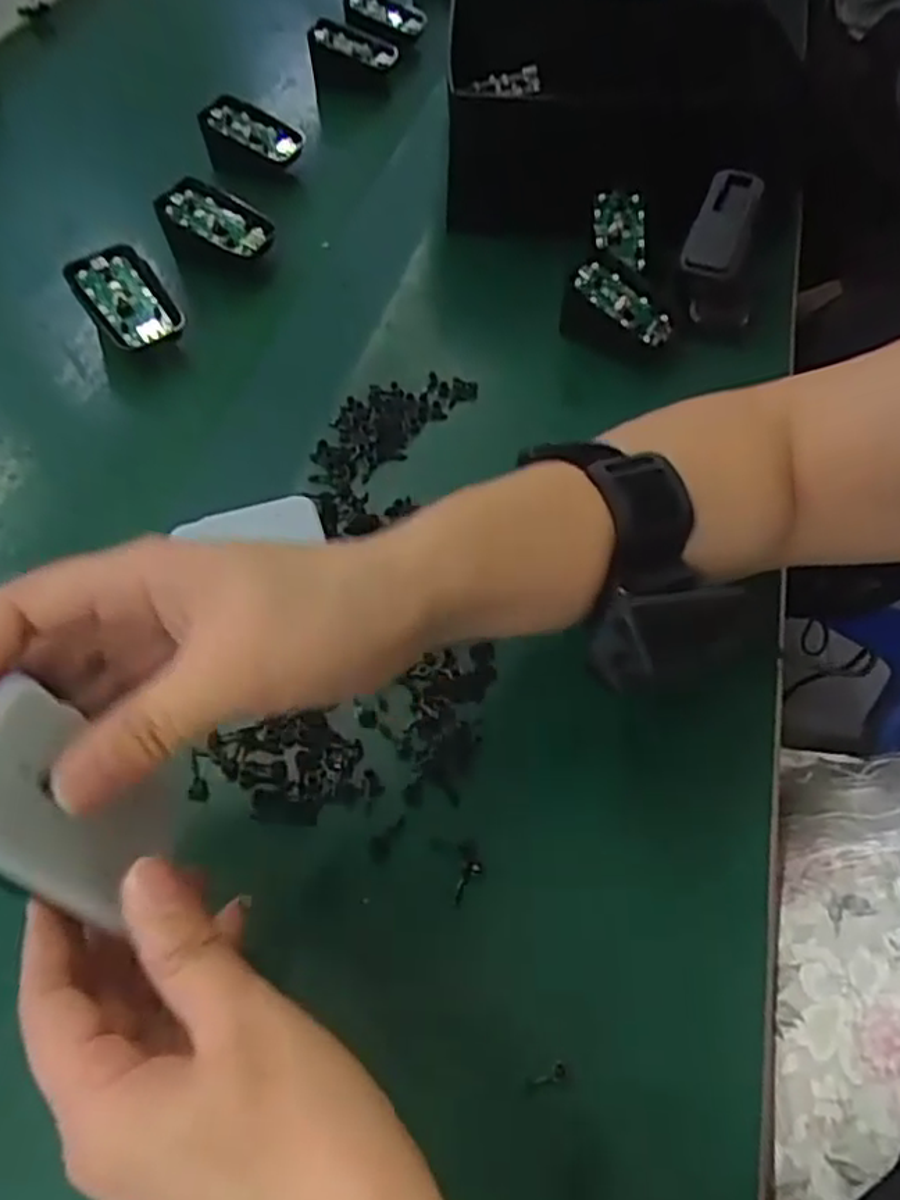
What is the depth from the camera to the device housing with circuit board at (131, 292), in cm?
49.0
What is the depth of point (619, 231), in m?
0.550
